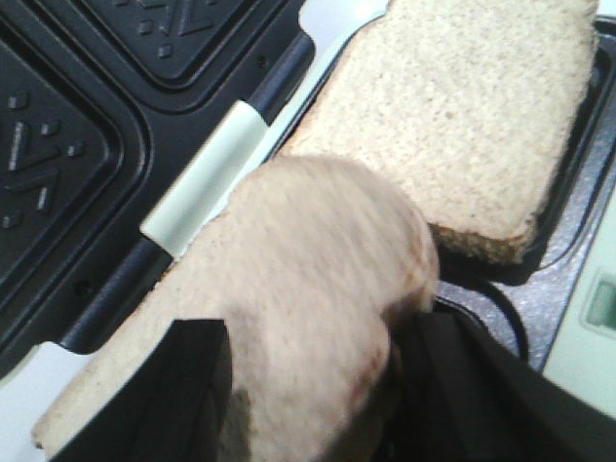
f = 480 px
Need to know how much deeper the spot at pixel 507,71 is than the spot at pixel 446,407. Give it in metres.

0.101 metres

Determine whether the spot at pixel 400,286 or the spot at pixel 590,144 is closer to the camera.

the spot at pixel 400,286

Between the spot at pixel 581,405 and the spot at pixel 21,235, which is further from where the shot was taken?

the spot at pixel 21,235

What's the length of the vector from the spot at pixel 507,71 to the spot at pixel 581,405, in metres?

0.145 metres

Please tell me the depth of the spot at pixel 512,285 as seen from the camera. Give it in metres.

0.154 metres

